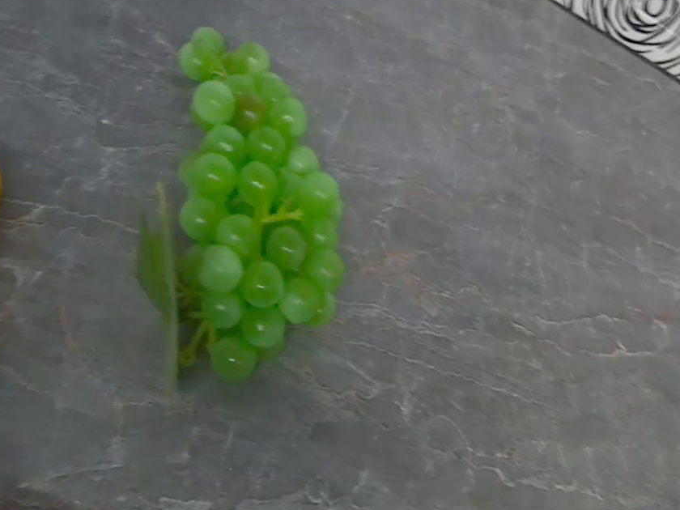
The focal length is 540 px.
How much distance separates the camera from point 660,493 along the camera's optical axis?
27.1 centimetres

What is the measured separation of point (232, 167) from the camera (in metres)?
0.254

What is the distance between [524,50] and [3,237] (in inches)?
14.15

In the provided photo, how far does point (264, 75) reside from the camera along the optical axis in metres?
0.301

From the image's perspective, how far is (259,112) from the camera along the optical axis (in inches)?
10.90

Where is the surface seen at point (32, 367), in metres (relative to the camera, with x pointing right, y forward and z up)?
(-0.127, 0.240, -0.046)

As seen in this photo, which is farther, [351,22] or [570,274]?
[351,22]

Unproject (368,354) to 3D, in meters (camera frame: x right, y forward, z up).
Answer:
(0.016, 0.275, -0.049)

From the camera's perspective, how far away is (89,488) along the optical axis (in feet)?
0.728

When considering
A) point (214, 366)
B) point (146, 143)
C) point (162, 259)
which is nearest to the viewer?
point (162, 259)

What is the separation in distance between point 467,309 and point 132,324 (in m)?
0.171

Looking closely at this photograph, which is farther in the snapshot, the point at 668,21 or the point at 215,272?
the point at 668,21

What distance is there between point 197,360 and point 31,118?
0.143 meters

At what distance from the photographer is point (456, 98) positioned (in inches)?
15.00

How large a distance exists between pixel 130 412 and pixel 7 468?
0.046 meters

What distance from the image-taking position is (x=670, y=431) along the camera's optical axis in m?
0.291

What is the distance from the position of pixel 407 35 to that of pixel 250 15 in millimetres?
107

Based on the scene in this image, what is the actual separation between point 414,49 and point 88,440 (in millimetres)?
305

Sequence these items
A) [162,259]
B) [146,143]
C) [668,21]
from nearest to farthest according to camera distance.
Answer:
[162,259] → [146,143] → [668,21]

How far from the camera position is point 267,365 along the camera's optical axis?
26.2 centimetres

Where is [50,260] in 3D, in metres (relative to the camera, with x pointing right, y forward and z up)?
(-0.129, 0.265, -0.004)

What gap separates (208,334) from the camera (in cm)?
24.7

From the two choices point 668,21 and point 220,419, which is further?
point 668,21
